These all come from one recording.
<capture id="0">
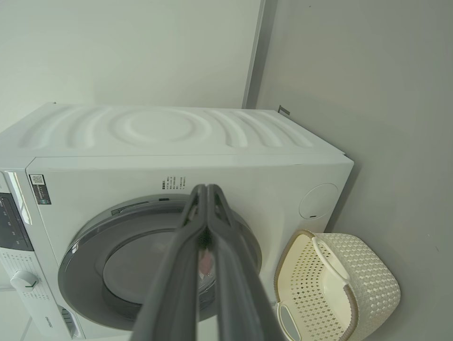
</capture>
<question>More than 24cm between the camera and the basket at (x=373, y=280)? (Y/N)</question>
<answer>Y.</answer>
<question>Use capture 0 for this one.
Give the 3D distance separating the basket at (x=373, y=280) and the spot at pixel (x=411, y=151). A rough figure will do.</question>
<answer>Around 25cm.</answer>
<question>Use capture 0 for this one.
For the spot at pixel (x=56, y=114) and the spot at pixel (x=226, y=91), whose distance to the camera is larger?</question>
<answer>The spot at pixel (x=226, y=91).</answer>
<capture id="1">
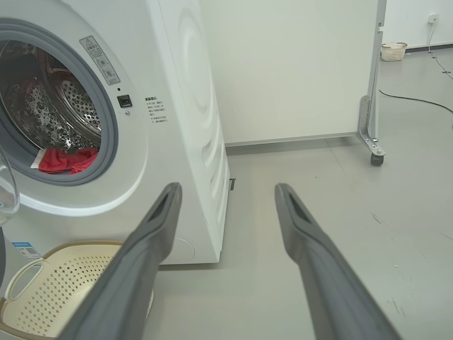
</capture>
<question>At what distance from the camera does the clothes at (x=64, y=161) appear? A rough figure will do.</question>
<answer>Around 54cm.</answer>
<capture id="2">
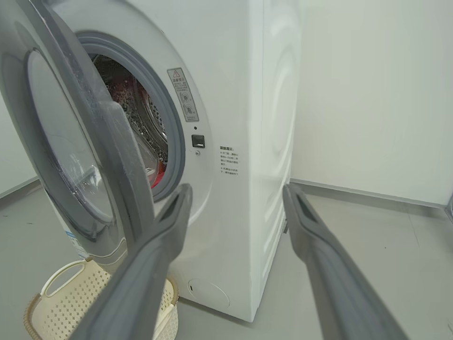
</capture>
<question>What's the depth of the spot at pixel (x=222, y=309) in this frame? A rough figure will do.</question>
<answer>Around 52cm.</answer>
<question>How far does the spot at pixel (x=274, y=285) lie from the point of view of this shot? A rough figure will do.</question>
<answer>Around 61cm.</answer>
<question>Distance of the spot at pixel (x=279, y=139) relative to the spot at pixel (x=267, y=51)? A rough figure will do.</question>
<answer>Around 21cm.</answer>
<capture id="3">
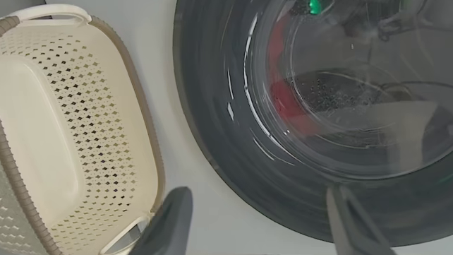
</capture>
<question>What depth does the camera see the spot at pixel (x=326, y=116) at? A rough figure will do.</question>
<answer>Around 49cm.</answer>
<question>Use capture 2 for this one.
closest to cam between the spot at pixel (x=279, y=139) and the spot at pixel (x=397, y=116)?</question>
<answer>The spot at pixel (x=279, y=139).</answer>
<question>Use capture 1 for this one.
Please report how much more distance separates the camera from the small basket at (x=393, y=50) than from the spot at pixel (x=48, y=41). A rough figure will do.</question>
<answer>Around 176cm.</answer>
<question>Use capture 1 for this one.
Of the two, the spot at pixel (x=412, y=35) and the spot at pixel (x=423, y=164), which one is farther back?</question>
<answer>The spot at pixel (x=412, y=35).</answer>
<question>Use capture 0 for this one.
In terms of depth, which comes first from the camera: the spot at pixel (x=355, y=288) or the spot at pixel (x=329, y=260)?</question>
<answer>The spot at pixel (x=355, y=288).</answer>
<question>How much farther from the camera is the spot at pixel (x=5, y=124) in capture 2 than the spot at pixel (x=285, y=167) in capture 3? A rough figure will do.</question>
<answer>57cm.</answer>
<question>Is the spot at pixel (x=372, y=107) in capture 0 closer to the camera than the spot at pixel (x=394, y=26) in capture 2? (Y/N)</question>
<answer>Y.</answer>
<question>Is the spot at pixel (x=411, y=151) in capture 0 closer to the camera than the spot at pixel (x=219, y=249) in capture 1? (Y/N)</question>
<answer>Y.</answer>
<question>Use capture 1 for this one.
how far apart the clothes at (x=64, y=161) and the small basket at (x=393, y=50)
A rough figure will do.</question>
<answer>Around 261cm.</answer>
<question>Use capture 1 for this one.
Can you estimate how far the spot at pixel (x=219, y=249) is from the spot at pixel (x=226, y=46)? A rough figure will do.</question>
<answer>Around 69cm.</answer>
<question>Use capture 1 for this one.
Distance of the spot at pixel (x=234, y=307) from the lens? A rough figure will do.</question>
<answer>Around 51cm.</answer>
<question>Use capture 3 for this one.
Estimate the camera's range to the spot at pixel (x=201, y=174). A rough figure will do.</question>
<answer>Around 52cm.</answer>
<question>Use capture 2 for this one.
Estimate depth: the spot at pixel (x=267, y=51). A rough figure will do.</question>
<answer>Around 32cm.</answer>
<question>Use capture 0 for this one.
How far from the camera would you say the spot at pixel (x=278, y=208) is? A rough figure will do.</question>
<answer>Around 53cm.</answer>
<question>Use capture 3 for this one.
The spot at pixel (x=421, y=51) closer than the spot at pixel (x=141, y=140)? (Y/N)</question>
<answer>Y.</answer>
